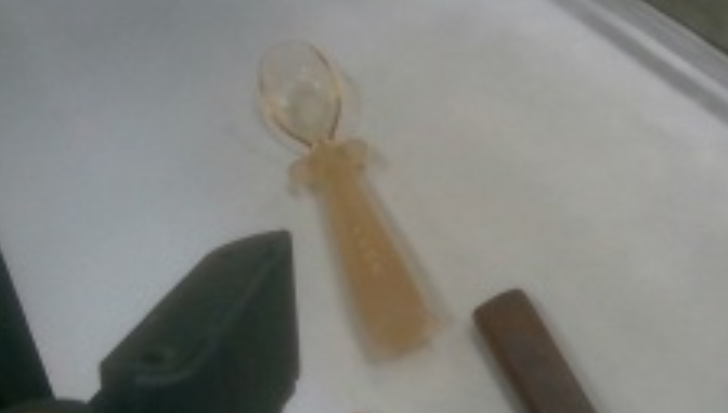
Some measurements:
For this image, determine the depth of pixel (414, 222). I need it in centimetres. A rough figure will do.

23 centimetres

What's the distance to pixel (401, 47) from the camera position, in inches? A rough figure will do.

11 inches

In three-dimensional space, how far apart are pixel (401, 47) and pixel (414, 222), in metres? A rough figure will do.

0.09 metres

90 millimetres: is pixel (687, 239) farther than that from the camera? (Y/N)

Y

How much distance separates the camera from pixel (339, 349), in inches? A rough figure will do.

8 inches

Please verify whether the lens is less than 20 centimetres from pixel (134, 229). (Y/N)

N

